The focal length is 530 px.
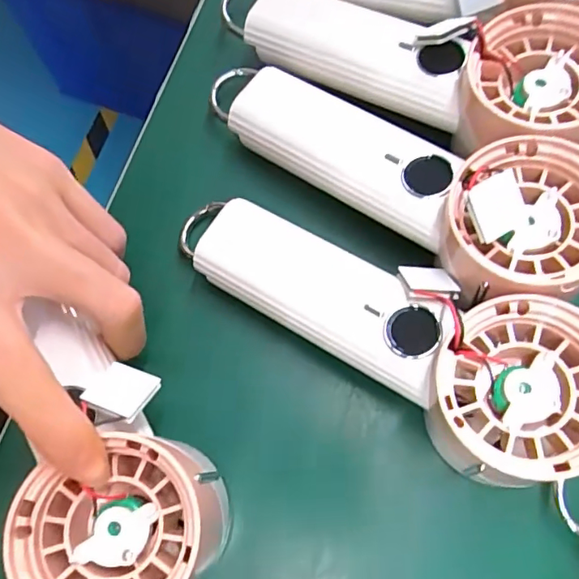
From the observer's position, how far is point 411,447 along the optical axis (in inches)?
9.01

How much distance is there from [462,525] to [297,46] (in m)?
0.24

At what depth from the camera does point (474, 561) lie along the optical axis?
216 mm

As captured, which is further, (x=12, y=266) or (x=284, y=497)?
(x=284, y=497)

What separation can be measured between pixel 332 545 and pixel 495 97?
20.7 cm

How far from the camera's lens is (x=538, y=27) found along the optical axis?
0.761 feet

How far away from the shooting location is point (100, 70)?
112.6cm

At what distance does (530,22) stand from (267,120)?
122 mm

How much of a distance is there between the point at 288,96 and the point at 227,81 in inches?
1.73

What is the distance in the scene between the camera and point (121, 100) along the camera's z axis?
1169 mm

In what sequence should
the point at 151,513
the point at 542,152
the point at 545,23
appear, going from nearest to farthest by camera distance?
the point at 151,513, the point at 542,152, the point at 545,23

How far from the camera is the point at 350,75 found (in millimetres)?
260

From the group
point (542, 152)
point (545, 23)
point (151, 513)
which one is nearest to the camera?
point (151, 513)

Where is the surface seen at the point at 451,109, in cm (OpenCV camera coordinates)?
(7.3, -8.1, 24.0)

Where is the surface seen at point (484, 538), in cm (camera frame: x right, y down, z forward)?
(8.2, 10.5, 21.7)

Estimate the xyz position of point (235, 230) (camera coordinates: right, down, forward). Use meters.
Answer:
(-0.024, -0.026, 0.238)

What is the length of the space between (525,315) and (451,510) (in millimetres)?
93

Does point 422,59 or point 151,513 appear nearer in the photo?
point 151,513

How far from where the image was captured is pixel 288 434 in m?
0.24

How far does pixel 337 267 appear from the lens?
0.736 feet

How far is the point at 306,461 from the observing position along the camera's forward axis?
9.36 inches

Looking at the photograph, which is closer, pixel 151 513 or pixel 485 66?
pixel 151 513

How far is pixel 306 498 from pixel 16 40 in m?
1.24
